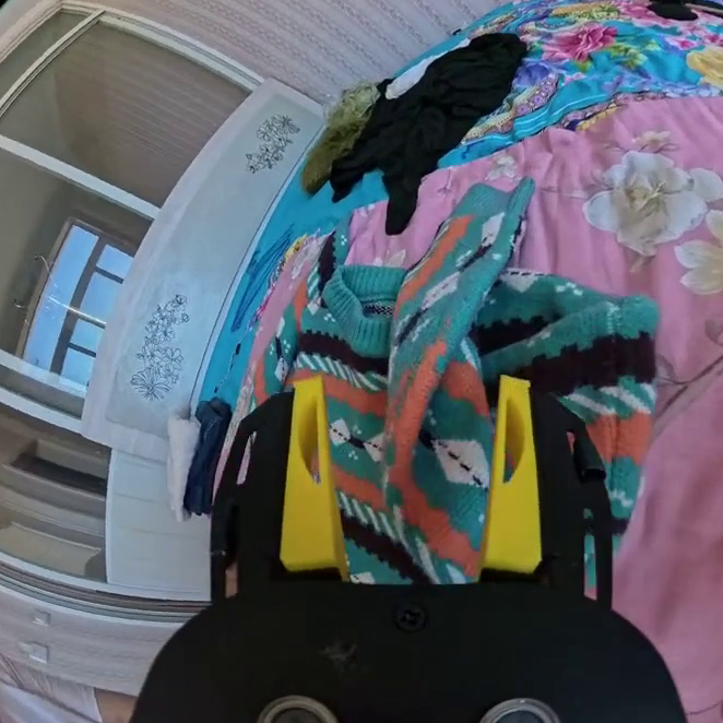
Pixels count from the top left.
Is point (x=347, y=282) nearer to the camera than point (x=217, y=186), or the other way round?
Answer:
point (x=347, y=282)
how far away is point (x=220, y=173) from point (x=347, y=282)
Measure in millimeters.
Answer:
1306
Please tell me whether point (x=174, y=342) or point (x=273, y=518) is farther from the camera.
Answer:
point (x=174, y=342)
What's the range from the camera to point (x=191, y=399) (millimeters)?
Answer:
1180
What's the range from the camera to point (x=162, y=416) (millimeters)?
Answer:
1125
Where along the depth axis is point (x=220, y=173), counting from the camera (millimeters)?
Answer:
1210
